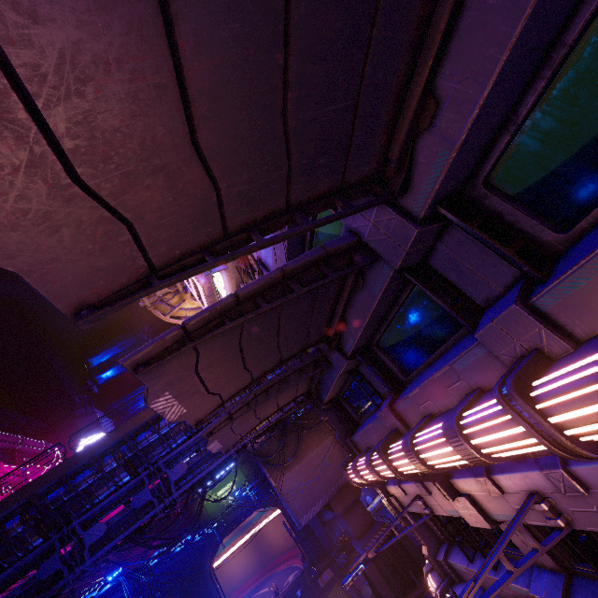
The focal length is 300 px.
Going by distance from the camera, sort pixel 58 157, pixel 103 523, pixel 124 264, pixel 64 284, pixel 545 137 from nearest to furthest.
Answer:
1. pixel 58 157
2. pixel 64 284
3. pixel 124 264
4. pixel 545 137
5. pixel 103 523

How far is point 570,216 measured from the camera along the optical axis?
3.44 metres

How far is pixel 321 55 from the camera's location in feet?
8.29

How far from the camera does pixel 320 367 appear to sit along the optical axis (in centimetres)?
984

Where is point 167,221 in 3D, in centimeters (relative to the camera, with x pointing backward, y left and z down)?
(-275, 121, -71)

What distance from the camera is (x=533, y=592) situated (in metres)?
6.51

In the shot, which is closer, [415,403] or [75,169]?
[75,169]

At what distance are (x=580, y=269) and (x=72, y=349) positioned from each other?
93.8m

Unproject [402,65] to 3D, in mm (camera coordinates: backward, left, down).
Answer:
(-3037, -1049, -2368)

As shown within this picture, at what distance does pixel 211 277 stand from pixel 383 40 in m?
8.52

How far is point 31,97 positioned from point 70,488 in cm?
2266

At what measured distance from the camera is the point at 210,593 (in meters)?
41.4

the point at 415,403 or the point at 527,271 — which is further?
the point at 415,403

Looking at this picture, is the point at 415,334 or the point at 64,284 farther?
the point at 415,334

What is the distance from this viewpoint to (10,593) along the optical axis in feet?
50.8

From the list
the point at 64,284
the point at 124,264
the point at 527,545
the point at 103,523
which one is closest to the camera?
the point at 64,284

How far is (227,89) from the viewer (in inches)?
89.3

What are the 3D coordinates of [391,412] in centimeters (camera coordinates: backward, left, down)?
(-770, -237, 292)

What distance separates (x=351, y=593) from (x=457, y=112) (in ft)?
124

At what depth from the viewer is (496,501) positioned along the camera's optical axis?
6.09 meters

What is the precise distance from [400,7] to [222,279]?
9732 mm

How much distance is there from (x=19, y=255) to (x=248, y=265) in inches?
324

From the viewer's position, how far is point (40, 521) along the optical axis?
17.1m
